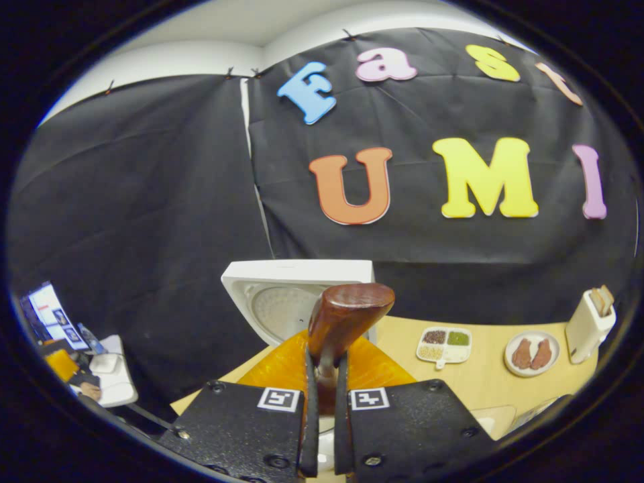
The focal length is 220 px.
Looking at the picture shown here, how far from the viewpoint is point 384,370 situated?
0.09m

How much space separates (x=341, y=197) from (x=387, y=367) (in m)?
0.74

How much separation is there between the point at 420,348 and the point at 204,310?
1.07 m

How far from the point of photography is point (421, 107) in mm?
564

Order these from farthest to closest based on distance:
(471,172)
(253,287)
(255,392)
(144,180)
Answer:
(144,180) → (471,172) → (253,287) → (255,392)

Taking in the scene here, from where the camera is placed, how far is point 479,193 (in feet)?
1.85

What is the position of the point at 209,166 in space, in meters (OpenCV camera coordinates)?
(-0.507, -0.386, 0.830)

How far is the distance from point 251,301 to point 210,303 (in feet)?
3.10

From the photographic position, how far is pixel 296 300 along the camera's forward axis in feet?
1.05

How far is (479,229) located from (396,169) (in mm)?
376

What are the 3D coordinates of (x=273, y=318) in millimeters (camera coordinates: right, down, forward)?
(-82, 146, 337)

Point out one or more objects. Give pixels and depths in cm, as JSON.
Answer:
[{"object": "wooden spoon", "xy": [341, 320], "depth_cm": 7.6}]

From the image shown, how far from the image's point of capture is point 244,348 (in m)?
1.15

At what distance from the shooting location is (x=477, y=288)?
615mm

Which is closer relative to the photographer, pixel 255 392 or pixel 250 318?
pixel 255 392

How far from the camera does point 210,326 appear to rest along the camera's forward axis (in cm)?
103.0

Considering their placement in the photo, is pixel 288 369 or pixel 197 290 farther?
pixel 197 290

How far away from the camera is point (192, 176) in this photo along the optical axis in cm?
85.3
